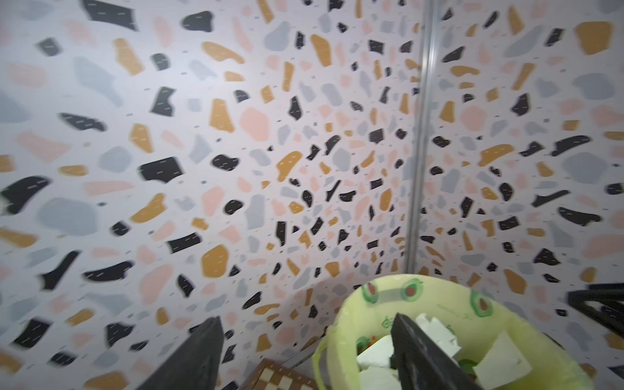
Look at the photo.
<question>Do I correct left or right to get aligned with the lined white receipt scrap at 503,366?
[A] left
[B] right</question>
<answer>[B]</answer>
<question>How much do I need to move up or down, in my own frame, to center the gripper on the lined white receipt scrap at 503,366?
[A] 0.230 meters down
[B] 0.230 meters up</question>
<answer>[A]</answer>
<question>remaining TCP advance to the lined white receipt scrap at 503,366?
[A] 0.176 meters
[B] 0.107 meters</question>
<answer>[B]</answer>
